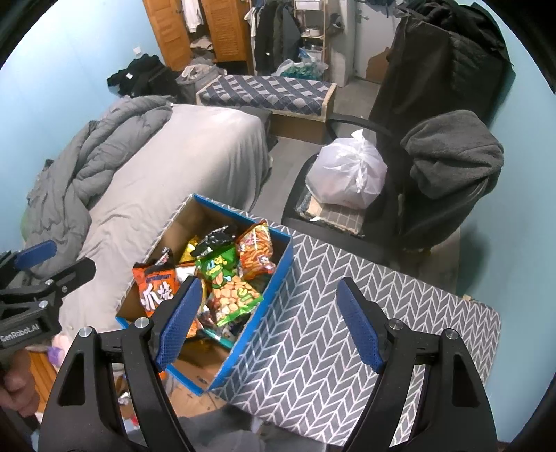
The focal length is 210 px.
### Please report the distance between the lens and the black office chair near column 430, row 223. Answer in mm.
381 mm

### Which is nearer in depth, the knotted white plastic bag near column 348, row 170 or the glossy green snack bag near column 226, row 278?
the glossy green snack bag

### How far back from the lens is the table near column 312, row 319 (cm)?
37.7 cm

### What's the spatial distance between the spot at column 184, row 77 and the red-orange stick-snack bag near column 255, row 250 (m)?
2.020 m

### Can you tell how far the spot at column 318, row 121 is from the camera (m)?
1.384 m

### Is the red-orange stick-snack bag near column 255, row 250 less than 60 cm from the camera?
yes

